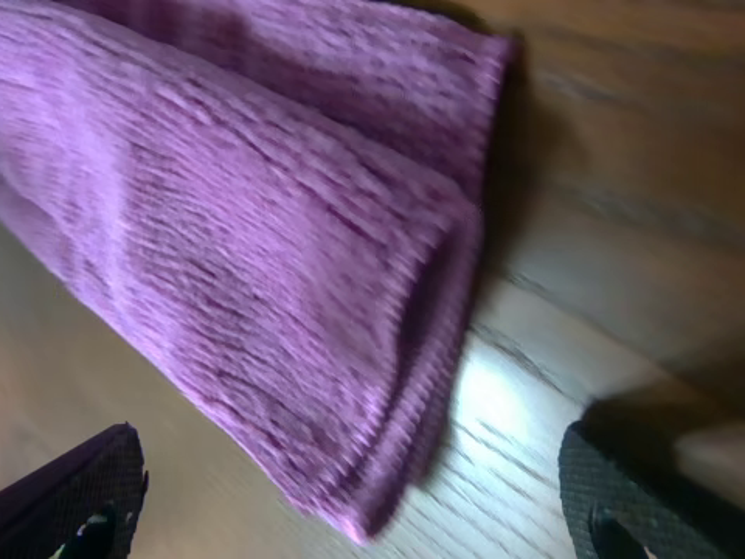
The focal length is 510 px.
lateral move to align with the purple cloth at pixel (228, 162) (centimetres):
2.7 left
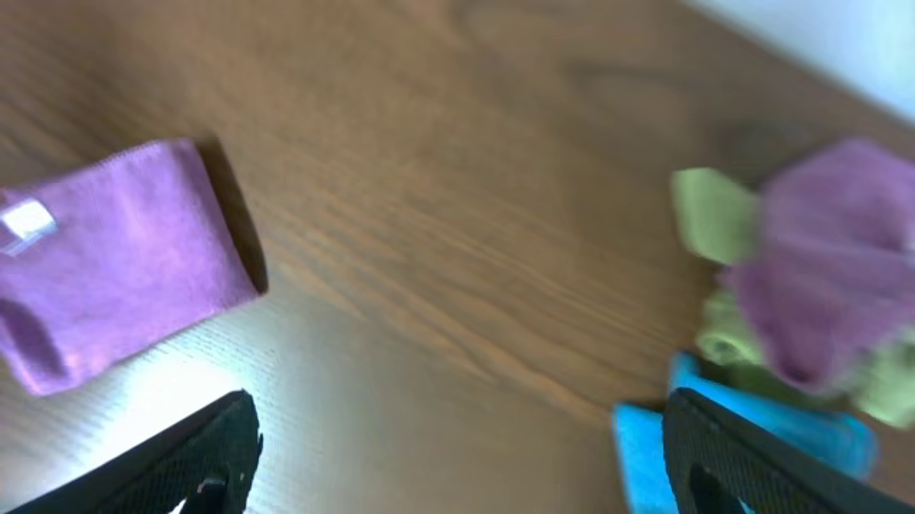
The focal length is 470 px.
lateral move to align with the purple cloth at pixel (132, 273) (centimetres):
20.6 left
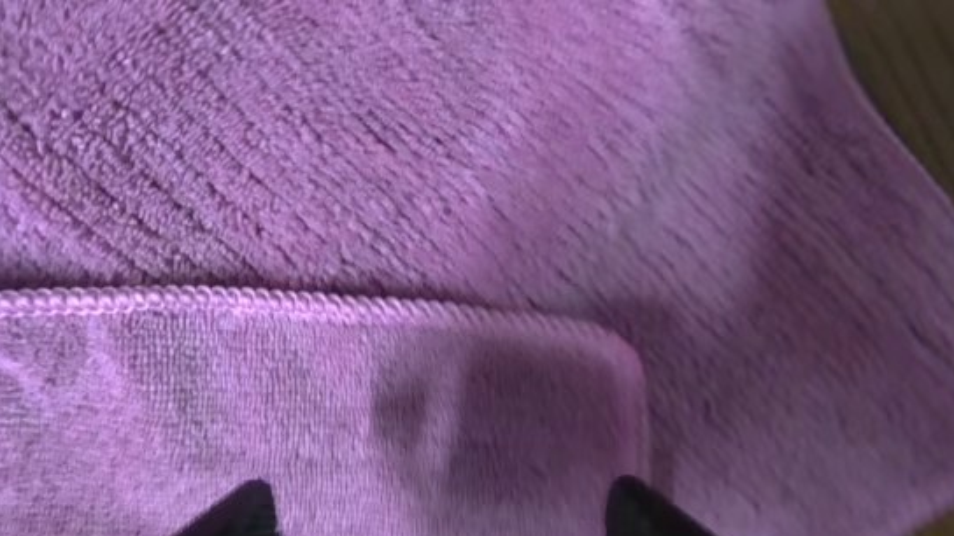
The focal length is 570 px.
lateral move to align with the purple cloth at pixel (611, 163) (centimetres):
3.8 right
